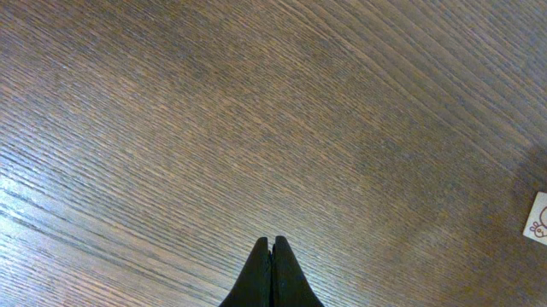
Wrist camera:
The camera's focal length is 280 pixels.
Query: What's the depth of pixel column 450, row 37 in this frame?
1: 12.5 in
2: 6.2 in
Result: 2
Query: Work out how far pixel column 197, row 275 is from the camera's viewpoint.
1: 6.2 in
2: 25.7 in
3: 12.6 in
Result: 1
Query: Measure how far pixel column 308, row 166 and pixel column 213, row 96 are from each other.
1: 3.8 in
2: 2.5 in
Result: 2
